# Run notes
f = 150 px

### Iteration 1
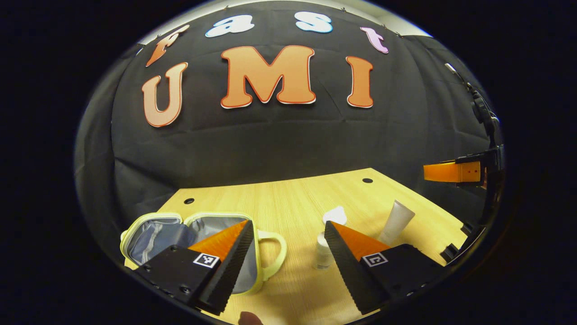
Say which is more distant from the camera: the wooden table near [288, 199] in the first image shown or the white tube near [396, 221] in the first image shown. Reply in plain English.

I think the wooden table.

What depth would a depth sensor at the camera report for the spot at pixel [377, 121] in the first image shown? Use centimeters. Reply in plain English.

I'd say 63.9 cm.


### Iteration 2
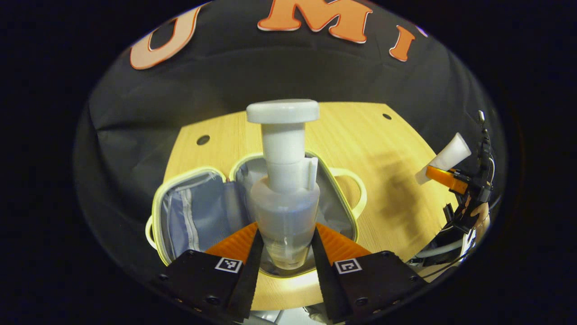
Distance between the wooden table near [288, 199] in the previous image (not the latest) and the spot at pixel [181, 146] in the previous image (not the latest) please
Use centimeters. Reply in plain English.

Best guess: 55.5 cm.


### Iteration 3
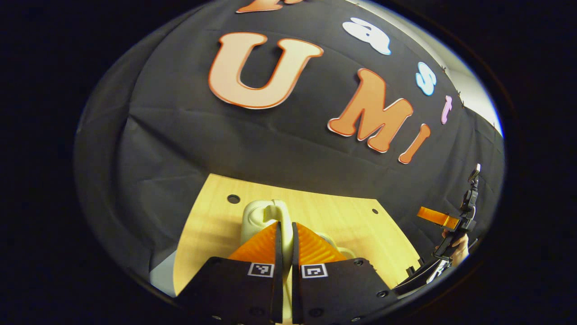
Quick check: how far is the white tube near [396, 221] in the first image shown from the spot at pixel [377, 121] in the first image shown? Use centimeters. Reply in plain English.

Close to 64.2 cm.

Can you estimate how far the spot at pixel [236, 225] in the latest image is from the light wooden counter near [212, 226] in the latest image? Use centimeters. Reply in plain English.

Straight line: 8.9 cm.

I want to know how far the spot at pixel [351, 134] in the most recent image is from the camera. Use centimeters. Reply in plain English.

It's 50.8 cm away.

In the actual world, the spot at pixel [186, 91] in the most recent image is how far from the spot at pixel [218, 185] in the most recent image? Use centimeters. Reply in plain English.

Straight line: 47.2 cm.

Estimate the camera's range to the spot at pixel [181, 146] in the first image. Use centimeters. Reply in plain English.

The spot at pixel [181, 146] in the first image sits about 52.0 cm away.

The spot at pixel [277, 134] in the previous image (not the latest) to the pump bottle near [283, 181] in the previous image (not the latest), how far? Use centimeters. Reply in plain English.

Around 3.0 cm, point to point.

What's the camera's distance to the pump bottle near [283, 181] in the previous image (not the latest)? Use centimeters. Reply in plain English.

Roughly 8.3 cm from the viewpoint.

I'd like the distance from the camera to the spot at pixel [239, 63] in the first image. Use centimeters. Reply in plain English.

Looks like 38.7 cm.

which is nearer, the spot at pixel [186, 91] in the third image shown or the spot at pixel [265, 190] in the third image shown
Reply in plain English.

That would be the spot at pixel [186, 91] in the third image shown.

